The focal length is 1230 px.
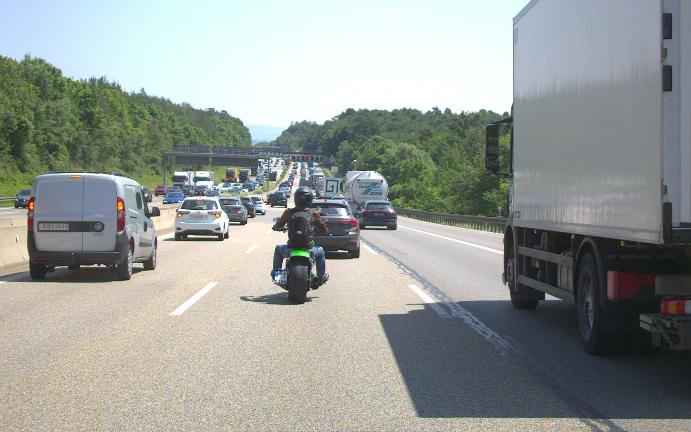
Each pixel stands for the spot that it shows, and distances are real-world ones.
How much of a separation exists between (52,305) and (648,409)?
10.1 metres

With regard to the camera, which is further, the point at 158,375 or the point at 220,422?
the point at 158,375

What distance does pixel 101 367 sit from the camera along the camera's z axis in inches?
433

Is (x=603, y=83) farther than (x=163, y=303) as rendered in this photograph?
No

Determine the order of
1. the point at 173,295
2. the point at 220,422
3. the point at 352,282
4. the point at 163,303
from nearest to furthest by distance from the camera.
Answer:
1. the point at 220,422
2. the point at 163,303
3. the point at 173,295
4. the point at 352,282

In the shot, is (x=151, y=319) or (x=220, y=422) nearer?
(x=220, y=422)

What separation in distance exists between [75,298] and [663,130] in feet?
36.0

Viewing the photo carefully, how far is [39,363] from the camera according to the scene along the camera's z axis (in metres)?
11.2

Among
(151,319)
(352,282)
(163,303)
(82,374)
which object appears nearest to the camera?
(82,374)

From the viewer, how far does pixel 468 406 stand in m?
9.14

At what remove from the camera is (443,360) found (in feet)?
38.6

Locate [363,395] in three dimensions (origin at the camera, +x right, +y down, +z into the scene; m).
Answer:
(0.16, 1.43, 9.66)

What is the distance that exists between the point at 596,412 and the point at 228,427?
106 inches

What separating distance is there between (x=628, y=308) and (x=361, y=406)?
2.85 m

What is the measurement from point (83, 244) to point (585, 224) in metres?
10.9

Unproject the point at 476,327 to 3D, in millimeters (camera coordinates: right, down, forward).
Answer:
(1598, 1372, 14767)

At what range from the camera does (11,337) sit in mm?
13204

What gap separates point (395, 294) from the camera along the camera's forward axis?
19.9 m

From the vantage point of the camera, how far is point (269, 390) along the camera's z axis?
389 inches

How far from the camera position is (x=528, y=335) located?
1399cm

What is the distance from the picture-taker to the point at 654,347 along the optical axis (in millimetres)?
11113

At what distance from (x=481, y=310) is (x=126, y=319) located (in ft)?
16.3

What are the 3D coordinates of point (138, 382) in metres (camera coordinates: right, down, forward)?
(-1.68, 1.39, 10.09)
